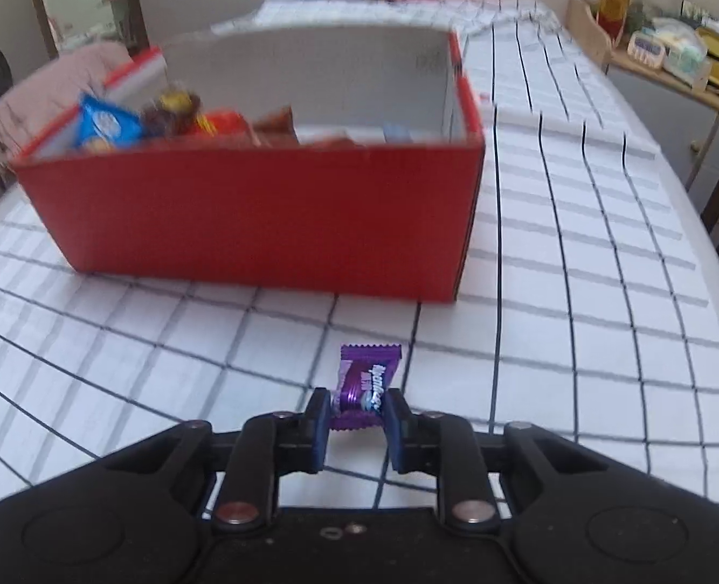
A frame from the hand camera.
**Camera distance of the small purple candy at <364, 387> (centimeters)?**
14.1 centimeters.

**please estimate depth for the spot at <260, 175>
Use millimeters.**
164 millimeters.

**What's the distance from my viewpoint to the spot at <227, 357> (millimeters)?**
209 millimeters.

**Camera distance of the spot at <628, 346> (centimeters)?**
20.4 centimeters.

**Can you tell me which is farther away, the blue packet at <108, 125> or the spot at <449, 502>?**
The blue packet at <108, 125>.

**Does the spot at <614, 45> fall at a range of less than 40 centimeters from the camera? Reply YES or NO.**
NO.

